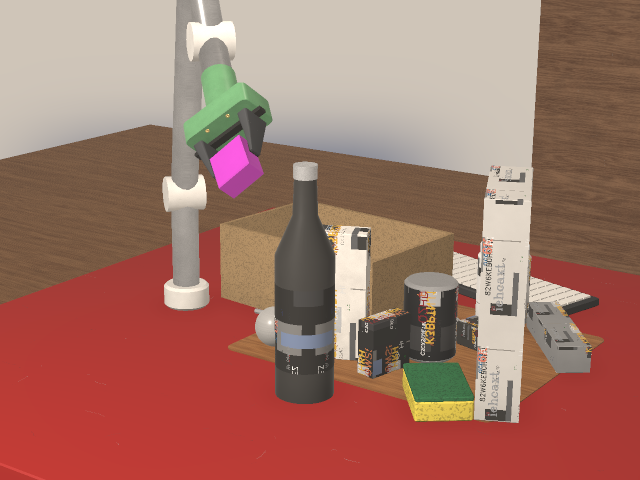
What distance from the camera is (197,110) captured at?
1777 mm

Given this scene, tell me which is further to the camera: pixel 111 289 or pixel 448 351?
pixel 111 289

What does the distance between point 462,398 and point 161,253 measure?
0.826m

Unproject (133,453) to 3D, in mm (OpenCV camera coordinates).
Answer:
(-215, 246, 1420)

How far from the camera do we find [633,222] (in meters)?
4.503

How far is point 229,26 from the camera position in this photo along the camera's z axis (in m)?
1.645

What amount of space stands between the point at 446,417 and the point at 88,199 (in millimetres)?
4849

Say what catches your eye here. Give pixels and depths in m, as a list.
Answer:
- box [503,293]: 1.460 m

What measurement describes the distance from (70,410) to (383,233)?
627 millimetres

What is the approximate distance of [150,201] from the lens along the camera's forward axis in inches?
241.18

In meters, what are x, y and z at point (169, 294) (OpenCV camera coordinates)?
(-0.230, 0.083, 1.884)

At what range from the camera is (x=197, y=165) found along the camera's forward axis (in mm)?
1831

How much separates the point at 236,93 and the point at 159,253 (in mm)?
701

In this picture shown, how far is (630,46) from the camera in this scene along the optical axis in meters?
4.357

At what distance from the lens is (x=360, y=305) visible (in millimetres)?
1669

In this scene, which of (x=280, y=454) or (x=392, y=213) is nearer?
(x=280, y=454)

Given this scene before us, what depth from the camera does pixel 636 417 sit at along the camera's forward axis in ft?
5.006

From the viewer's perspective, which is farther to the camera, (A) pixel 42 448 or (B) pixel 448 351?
(B) pixel 448 351
